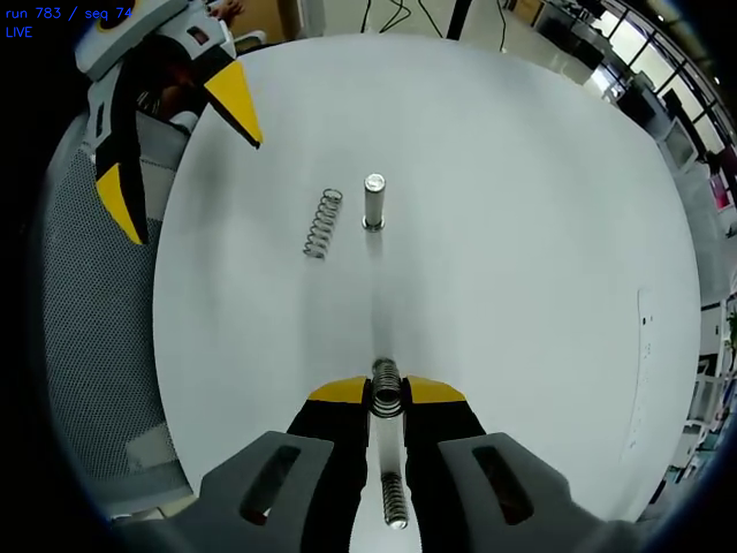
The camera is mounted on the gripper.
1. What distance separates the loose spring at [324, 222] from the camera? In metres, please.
About 0.179m
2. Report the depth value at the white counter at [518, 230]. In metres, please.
About 0.185m
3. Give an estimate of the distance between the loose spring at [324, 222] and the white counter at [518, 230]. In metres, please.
About 0.163m
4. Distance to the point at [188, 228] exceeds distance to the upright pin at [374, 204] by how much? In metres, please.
About 0.032m
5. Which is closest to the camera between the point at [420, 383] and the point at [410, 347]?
The point at [420, 383]
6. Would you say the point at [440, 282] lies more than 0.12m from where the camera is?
Yes
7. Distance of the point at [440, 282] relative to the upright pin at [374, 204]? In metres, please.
About 0.074m
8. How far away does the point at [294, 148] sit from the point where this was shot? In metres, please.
About 0.195m
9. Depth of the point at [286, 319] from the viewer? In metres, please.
About 0.164m
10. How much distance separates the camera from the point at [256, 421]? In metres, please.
About 0.146m
